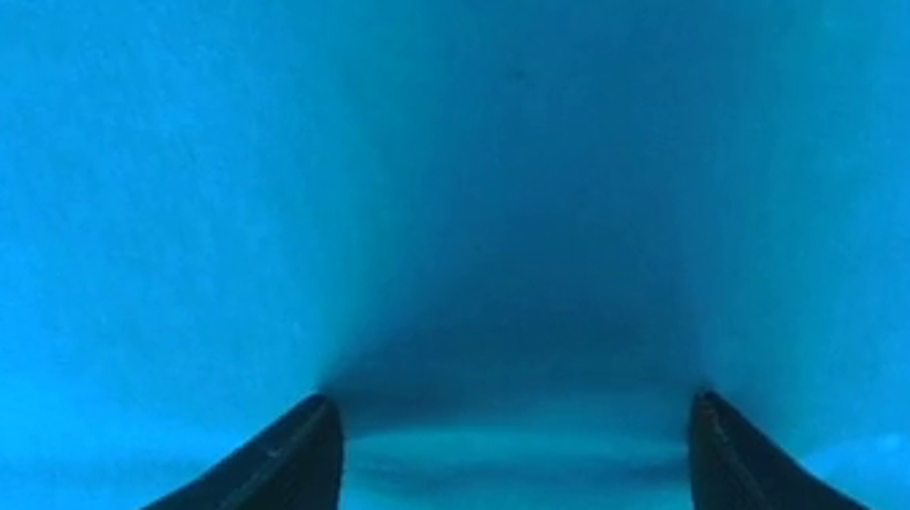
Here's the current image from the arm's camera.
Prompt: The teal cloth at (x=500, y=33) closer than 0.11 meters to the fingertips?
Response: Yes.

